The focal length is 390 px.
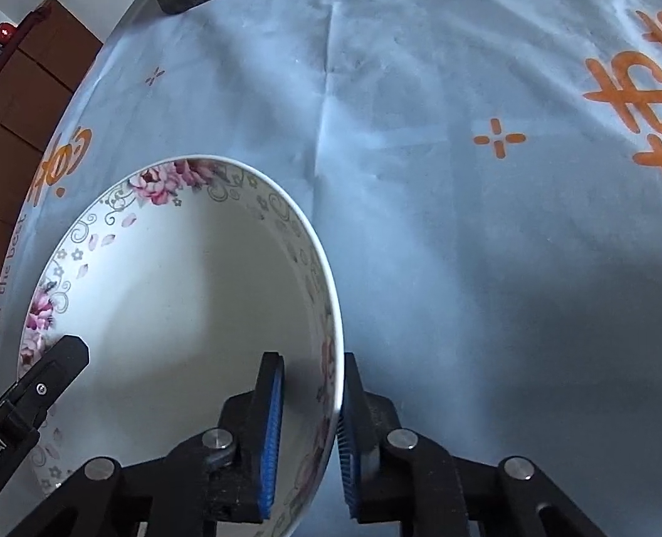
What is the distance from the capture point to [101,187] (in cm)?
21.9

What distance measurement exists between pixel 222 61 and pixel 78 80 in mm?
2095

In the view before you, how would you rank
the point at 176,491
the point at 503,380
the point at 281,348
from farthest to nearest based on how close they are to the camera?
the point at 281,348 > the point at 503,380 > the point at 176,491

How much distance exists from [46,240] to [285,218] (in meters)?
0.22

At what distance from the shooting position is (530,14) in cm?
15.5

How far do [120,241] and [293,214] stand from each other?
0.10m

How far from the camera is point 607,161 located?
0.12 m

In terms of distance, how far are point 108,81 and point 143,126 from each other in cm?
12.3

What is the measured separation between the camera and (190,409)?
0.14m

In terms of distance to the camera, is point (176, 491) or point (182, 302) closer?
point (176, 491)

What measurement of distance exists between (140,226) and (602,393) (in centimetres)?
20.3

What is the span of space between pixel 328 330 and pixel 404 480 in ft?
0.17

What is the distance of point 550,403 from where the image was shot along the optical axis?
104mm

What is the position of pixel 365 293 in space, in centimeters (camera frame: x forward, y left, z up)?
(13.7, -1.2, -0.9)

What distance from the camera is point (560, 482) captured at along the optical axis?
93 mm

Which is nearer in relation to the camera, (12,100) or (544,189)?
(544,189)

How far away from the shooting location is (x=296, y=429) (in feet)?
0.39

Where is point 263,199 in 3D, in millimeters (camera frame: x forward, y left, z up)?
(138, 24, 25)

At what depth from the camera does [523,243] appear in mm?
124

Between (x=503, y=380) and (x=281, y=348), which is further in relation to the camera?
(x=281, y=348)

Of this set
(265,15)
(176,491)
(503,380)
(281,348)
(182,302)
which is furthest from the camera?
(265,15)

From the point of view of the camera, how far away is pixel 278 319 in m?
0.14

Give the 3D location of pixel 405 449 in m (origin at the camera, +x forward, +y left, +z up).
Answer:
(0.076, -0.017, -0.039)
